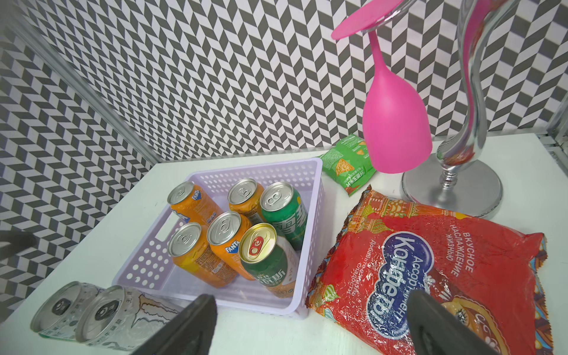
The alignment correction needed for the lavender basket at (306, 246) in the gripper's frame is 0.8 cm right and 10.3 cm down.
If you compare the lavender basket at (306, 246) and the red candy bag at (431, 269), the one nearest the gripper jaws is the lavender basket.
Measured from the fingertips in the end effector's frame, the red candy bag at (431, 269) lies 15.9 cm right, 10.6 cm down and 11.4 cm forward.
